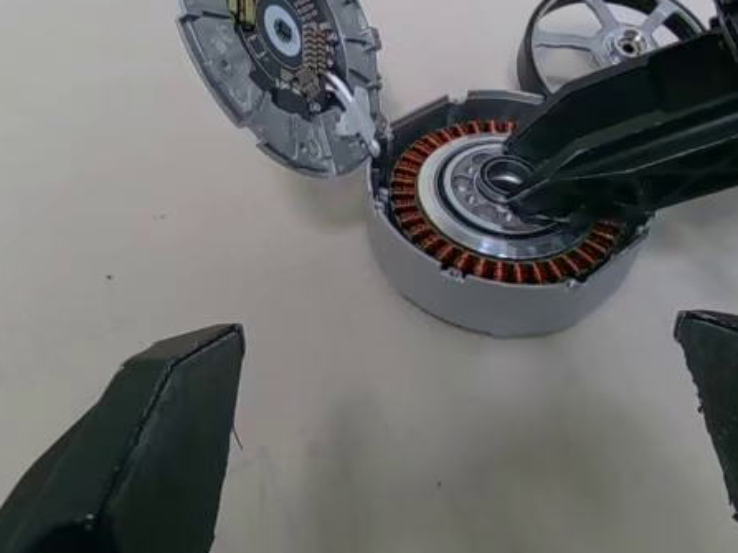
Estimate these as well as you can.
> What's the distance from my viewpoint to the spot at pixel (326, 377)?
Roughly 7.4 in.
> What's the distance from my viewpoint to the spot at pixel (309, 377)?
Roughly 7.4 in.
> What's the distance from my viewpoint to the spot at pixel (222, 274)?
Roughly 8.2 in.
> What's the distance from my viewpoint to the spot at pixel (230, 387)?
Roughly 3.9 in.
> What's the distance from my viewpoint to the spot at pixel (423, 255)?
Roughly 7.2 in.
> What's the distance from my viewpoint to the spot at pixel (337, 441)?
Roughly 7.0 in.
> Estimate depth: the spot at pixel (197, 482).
Roughly 3.3 in.
